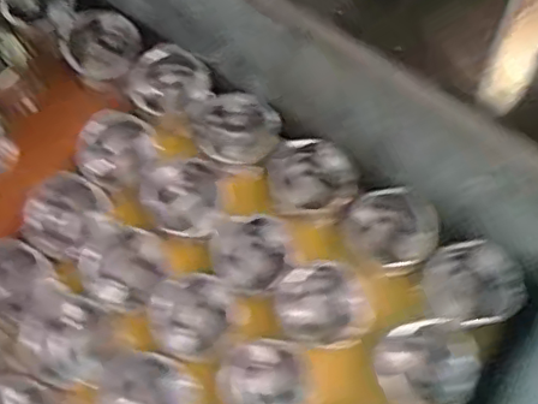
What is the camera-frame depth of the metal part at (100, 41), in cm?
83.4
